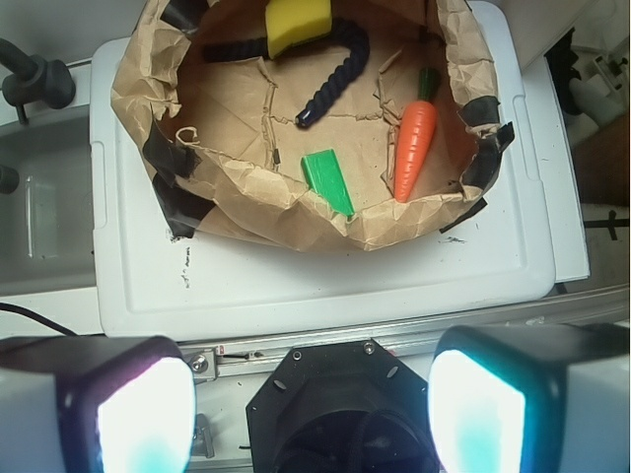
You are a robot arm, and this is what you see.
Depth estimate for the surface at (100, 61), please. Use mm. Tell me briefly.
It's roughly 302 mm from the lens.
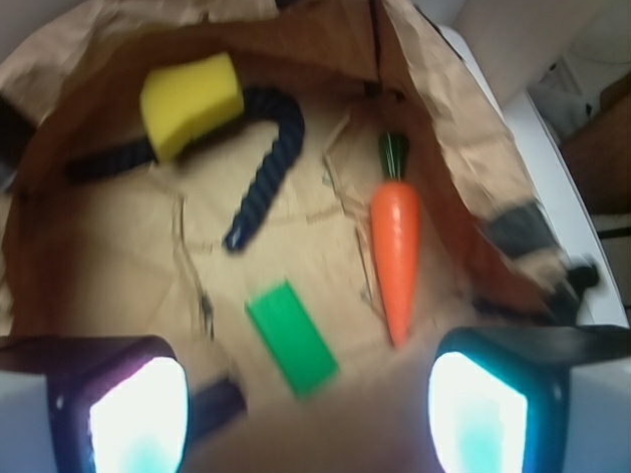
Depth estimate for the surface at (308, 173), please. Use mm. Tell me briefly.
It's roughly 222 mm from the lens.
